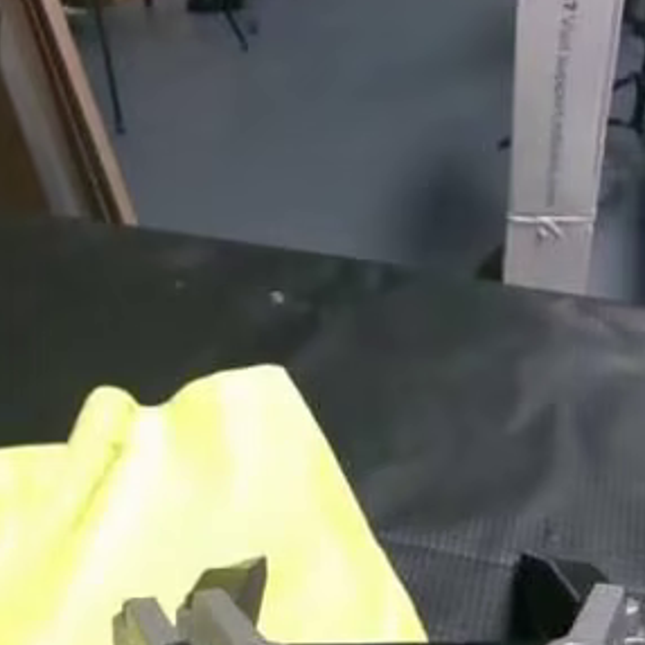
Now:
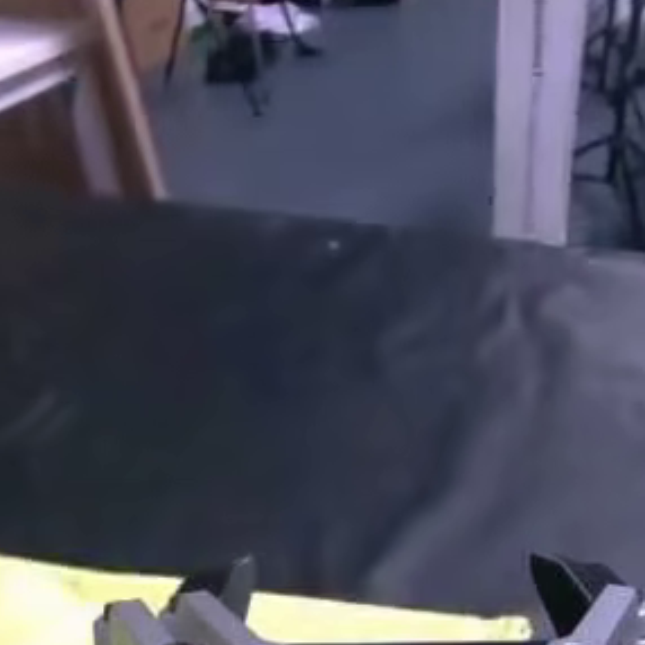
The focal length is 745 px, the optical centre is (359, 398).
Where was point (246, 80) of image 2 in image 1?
[231, 7]
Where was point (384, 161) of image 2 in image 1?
[384, 101]
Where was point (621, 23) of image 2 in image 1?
out of view
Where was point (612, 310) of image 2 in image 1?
out of view
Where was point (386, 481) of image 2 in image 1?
out of view
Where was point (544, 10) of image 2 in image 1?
out of view
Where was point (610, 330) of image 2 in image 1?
out of view
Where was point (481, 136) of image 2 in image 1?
[491, 71]
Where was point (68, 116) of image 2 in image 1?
out of view
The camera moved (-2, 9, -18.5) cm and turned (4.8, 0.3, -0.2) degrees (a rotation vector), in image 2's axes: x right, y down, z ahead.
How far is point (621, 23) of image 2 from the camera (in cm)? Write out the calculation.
Match in image 1: out of view, so can't triangulate
Depth ~ 326.2 cm
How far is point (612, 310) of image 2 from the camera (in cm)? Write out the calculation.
Match in image 1: out of view, so can't triangulate
Depth ~ 43.7 cm
